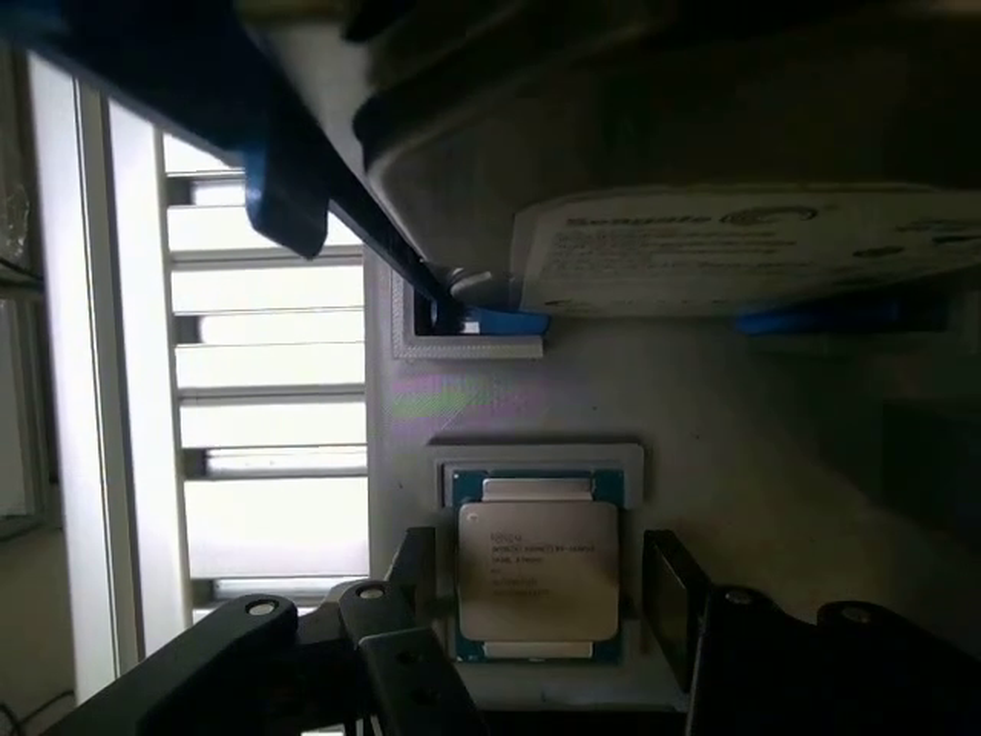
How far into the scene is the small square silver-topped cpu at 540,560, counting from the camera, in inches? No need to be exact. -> about 6 inches
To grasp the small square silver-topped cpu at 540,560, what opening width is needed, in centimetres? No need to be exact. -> about 4 centimetres
